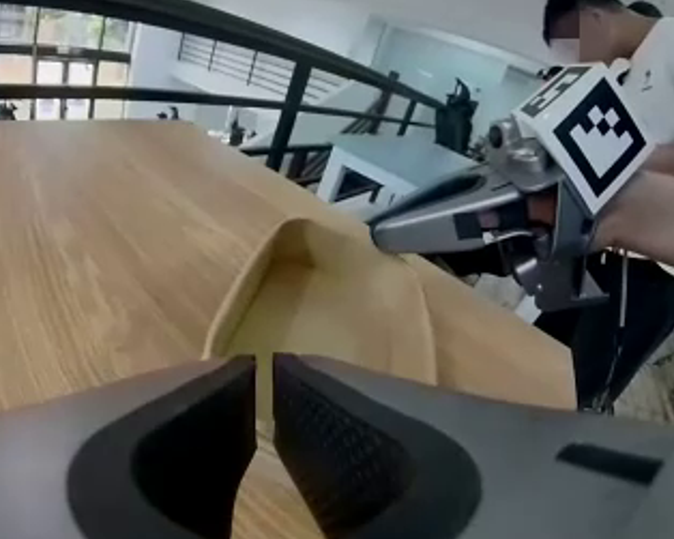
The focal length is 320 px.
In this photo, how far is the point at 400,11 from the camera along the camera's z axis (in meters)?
4.42

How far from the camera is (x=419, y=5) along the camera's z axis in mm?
4259

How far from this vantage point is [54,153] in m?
0.31

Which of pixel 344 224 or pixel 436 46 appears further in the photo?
pixel 436 46

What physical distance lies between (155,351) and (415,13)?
6.09m

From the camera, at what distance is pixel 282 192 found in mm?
483

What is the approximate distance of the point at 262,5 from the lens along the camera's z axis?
5.12m

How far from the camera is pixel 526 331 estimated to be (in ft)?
1.35

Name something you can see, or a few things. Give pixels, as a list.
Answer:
- container (320,295)

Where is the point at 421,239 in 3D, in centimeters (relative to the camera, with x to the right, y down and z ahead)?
(5.8, -1.9, 22.5)

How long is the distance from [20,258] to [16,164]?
0.19 meters

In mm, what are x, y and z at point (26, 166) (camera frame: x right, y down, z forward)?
(-363, -106, 261)

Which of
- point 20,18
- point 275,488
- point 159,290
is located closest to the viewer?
point 275,488

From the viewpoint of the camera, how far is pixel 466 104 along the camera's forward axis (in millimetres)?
2070

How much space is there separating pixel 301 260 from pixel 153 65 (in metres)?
8.50

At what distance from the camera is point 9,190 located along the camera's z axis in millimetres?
224

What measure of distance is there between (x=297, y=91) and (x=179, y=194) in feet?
2.92
